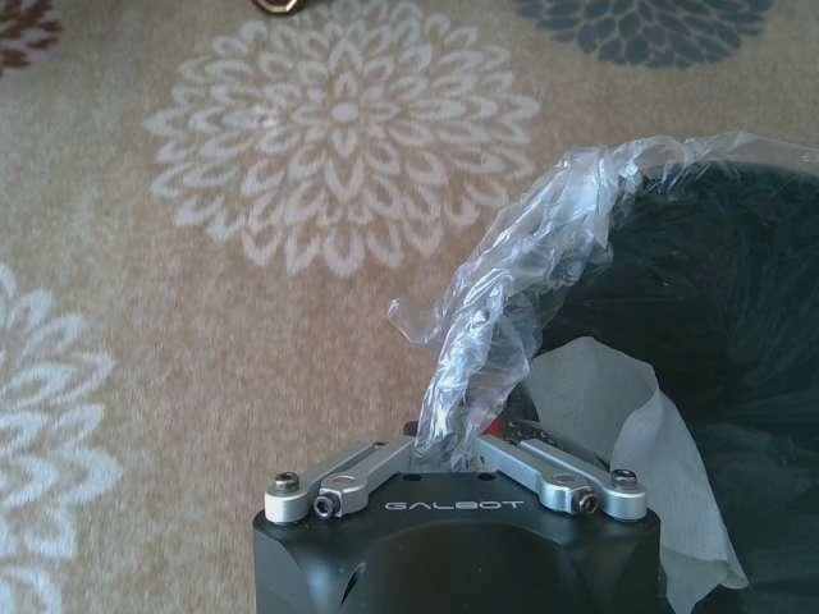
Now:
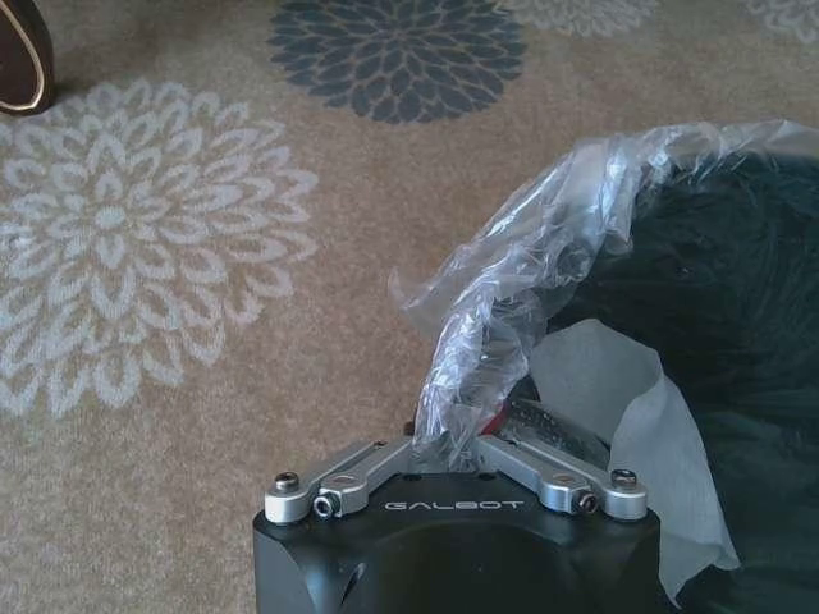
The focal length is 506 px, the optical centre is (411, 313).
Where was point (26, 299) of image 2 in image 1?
[271, 171]
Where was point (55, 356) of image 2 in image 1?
[293, 222]
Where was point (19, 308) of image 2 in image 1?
[265, 178]
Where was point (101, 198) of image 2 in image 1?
[339, 95]
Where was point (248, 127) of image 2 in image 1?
[475, 50]
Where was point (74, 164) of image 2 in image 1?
[317, 62]
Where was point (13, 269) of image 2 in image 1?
[262, 144]
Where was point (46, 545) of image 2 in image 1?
[276, 378]
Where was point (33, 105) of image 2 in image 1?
[288, 8]
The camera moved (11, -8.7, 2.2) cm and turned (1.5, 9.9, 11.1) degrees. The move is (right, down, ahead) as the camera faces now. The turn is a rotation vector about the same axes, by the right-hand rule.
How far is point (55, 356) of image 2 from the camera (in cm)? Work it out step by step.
In image 1: (293, 222)
Lens distortion: small
With the camera's turn undone = (293, 222) rotated by (-1.5, -9.9, -11.1) degrees = (182, 265)
Shift in x = 182 - 55 = 127 px
Pixels from centre = 182 - 411 = -229 px
Depth = (focal length × move right - pixels from centre × move ahead) / shift = (506 × 11 - (-229) × 2.2) / 127 = (5566 - (-503.8)) / 127 = 6069.8 / 127 = 47.8 cm
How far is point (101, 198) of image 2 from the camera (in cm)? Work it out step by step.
In image 1: (339, 95)
Lens distortion: small
With the camera's turn undone = (339, 95) rotated by (-1.5, -9.9, -11.1) degrees = (207, 128)
Shift in x = 207 - 101 = 106 px
Pixels from centre = 207 - 411 = -204 px
Depth = (focal length × move right - pixels from centre × move ahead) / shift = (506 × 11 - (-204) × 2.2) / 106 = (5566 - (-448.8)) / 106 = 6014.8 / 106 = 56.7 cm
